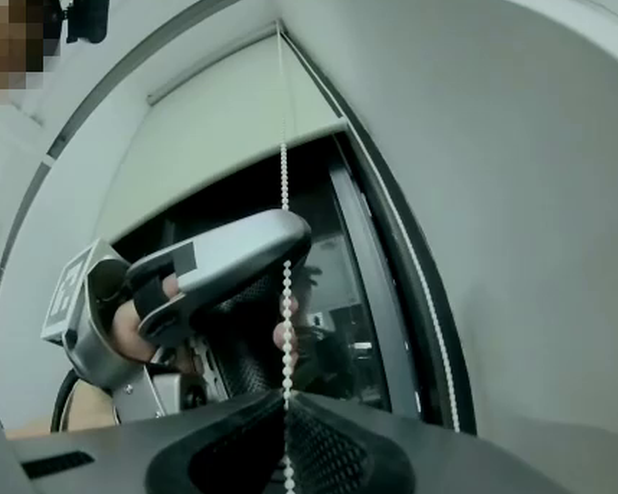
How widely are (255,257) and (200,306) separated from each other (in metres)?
0.043

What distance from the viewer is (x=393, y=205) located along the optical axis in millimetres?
279

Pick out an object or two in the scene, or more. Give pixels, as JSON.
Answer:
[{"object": "chain", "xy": [285, 200]}]

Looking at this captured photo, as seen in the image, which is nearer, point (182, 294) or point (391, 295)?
point (182, 294)

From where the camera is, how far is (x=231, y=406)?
0.069 meters

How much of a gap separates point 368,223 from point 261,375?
0.255m

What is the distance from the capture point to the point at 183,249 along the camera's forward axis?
11.3 cm

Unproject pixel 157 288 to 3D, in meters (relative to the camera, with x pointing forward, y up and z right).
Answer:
(0.106, -0.022, -0.087)

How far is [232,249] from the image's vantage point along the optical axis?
0.377ft

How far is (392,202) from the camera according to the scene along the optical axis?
0.923 feet

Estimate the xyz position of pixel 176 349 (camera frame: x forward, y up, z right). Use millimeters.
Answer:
(124, -70, -92)

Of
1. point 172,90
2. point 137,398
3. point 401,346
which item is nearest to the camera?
point 137,398

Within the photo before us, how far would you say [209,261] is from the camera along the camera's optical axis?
111 mm

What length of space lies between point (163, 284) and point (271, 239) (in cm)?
6.9

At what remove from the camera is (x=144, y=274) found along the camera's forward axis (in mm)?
108

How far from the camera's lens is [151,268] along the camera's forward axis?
0.358 ft

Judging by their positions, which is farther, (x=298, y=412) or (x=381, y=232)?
(x=381, y=232)

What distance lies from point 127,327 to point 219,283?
2.62 inches
